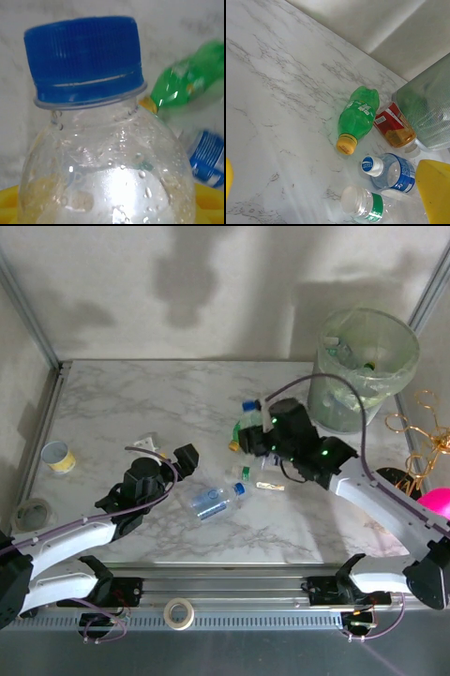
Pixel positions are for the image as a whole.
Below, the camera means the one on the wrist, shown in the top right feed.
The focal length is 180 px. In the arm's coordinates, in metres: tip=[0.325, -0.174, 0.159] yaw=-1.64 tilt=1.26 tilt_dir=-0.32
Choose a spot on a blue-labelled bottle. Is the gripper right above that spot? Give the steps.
Blue-labelled bottle: at (392, 172)
Going straight down, the gripper lands at: (238, 206)
Error right in the picture ~ 0.211 m
Error up in the picture ~ 0.069 m
Picture right, in the arm's axes = (cos(yaw), sin(yaw)) = (cos(-1.64), sin(-1.64)) = (-0.069, -0.998)
Picture up, in the arm's axes = (-sin(yaw), cos(yaw)) = (0.998, -0.069)
Move = error right * picture right + error up * picture up = 0.211 * (-0.069, -0.998) + 0.069 * (0.998, -0.069) = (0.054, -0.215) m
New position = tip + move = (0.325, -0.174) + (0.054, -0.215) = (0.379, -0.389) m
Distance to move = sqrt(0.054**2 + (-0.215)**2) = 0.222 m
Lined up (within 0.02 m)? 0.222 >= 0.02, so no
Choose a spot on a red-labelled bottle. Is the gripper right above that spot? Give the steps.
Red-labelled bottle: at (395, 125)
Going straight down, the gripper lands at: (238, 206)
Error right in the picture ~ 0.261 m
Error up in the picture ~ 0.180 m
Picture right, in the arm's axes = (cos(yaw), sin(yaw)) = (cos(-1.64), sin(-1.64)) = (-0.069, -0.998)
Picture up, in the arm's axes = (-sin(yaw), cos(yaw)) = (0.998, -0.069)
Move = error right * picture right + error up * picture up = 0.261 * (-0.069, -0.998) + 0.180 * (0.998, -0.069) = (0.162, -0.273) m
New position = tip + move = (0.325, -0.174) + (0.162, -0.273) = (0.487, -0.447) m
Distance to move = sqrt(0.162**2 + (-0.273)**2) = 0.317 m
Lined up (within 0.02 m)? 0.317 >= 0.02, so no
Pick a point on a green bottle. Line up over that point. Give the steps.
Green bottle: at (359, 116)
Going straight down, the gripper lands at: (238, 206)
Error right in the picture ~ 0.143 m
Error up in the picture ~ 0.148 m
Picture right, in the arm's axes = (cos(yaw), sin(yaw)) = (cos(-1.64), sin(-1.64)) = (-0.069, -0.998)
Picture up, in the arm's axes = (-sin(yaw), cos(yaw)) = (0.998, -0.069)
Move = error right * picture right + error up * picture up = 0.143 * (-0.069, -0.998) + 0.148 * (0.998, -0.069) = (0.138, -0.153) m
New position = tip + move = (0.325, -0.174) + (0.138, -0.153) = (0.463, -0.327) m
Distance to move = sqrt(0.138**2 + (-0.153)**2) = 0.206 m
Lined up already (within 0.02 m)? 0.206 >= 0.02, so no
